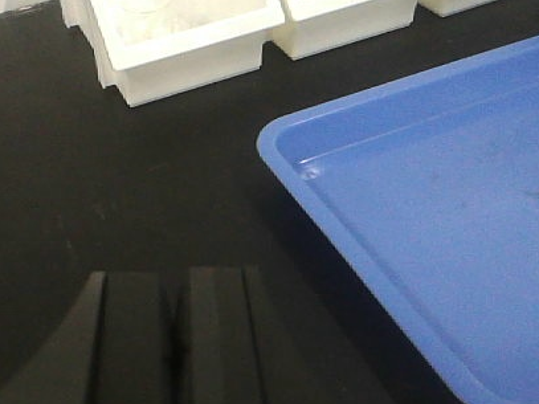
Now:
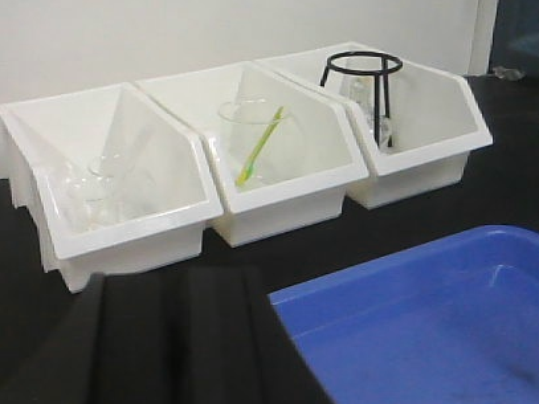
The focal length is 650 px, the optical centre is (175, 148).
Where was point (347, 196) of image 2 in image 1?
[420, 3]
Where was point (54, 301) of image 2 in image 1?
[114, 116]
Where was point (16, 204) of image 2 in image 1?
[69, 24]
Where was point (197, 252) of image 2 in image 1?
[257, 65]
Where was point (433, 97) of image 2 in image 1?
out of view
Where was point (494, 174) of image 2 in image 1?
out of view
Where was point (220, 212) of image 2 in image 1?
[281, 20]
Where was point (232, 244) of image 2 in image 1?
[293, 56]
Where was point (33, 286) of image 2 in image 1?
[92, 103]
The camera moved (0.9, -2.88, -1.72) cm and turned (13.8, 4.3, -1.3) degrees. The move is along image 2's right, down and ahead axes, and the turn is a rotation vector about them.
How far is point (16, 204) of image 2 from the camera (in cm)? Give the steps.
Same point in image 1: (69, 24)
Lens distortion: small
With the camera's turn undone = (69, 24) rotated by (-13.8, -4.3, 1.3) degrees = (21, 179)
Disparity in y = 179 - 204 = -25 px
Pixels from centre = 179 - 148 = 31 px
Depth = (focal length · move down - pixels from centre · move ahead) / disparity = (650 · (-2.88) - 31 · (-1.72)) / (-25) = (-1872 - (-53.32)) / (-25) = -1818.68 / (-25) = 72.7 cm
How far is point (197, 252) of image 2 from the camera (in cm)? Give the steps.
Same point in image 1: (257, 65)
Lens distortion: small
With the camera's turn undone = (257, 65) rotated by (-13.8, -4.3, 1.3) degrees = (208, 224)
Disparity in y = 224 - 252 = -28 px
Pixels from centre = 224 - 148 = 76 px
Depth = (focal length · move down - pixels from centre · move ahead) / disparity = (650 · (-2.88) - 76 · (-1.72)) / (-28) = (-1872 - (-130.72)) / (-28) = -1741.28 / (-28) = 62.2 cm
